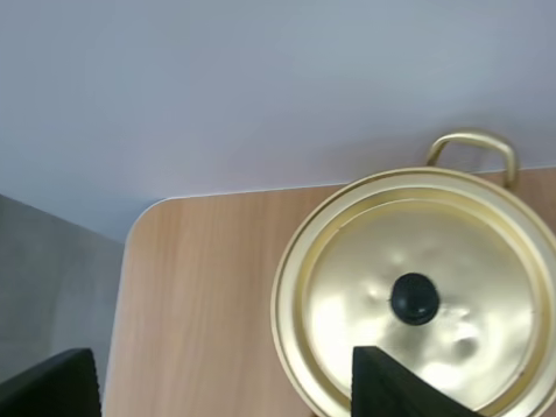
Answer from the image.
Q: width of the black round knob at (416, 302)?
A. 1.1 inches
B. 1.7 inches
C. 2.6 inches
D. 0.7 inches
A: A
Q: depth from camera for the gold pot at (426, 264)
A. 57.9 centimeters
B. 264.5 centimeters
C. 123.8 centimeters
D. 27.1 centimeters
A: D
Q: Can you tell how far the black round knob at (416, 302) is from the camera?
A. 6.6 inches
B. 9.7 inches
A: B
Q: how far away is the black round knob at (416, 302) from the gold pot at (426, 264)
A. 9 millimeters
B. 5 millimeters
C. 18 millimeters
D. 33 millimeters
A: D
